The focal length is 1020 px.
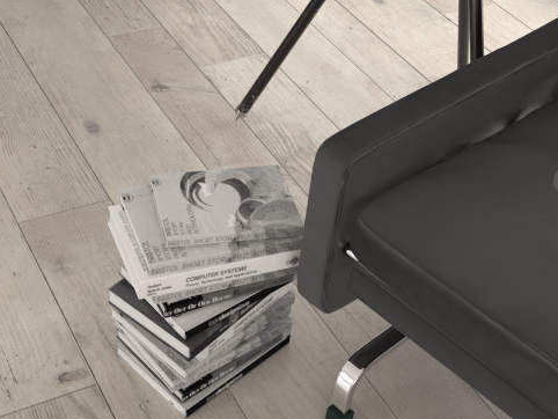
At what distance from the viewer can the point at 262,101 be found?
2712 mm

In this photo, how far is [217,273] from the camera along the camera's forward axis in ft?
5.82

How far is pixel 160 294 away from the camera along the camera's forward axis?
1750mm

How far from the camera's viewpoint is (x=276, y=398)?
1969 millimetres

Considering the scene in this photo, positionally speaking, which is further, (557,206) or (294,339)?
(294,339)

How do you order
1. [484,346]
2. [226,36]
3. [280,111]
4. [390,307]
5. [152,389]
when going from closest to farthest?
1. [484,346]
2. [390,307]
3. [152,389]
4. [280,111]
5. [226,36]

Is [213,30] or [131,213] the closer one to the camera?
[131,213]

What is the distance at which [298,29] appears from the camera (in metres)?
2.41

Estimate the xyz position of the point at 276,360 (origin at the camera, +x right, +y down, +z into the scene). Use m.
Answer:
(-0.01, 0.29, 2.04)

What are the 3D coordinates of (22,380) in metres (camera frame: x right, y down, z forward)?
(-0.47, 0.31, 1.93)

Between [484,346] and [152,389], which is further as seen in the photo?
[152,389]

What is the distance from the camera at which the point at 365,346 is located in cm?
191

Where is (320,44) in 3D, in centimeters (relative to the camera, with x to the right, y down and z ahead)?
(12, -48, 297)

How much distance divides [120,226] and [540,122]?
0.79m

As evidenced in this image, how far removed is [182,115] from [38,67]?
0.43m

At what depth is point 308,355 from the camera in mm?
2058

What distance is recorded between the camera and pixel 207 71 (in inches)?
110

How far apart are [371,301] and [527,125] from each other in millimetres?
492

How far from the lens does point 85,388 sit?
1933mm

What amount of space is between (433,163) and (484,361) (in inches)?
15.4

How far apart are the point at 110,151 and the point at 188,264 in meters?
0.81

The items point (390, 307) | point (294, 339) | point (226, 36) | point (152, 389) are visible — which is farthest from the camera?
point (226, 36)

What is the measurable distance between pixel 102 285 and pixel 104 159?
420 millimetres
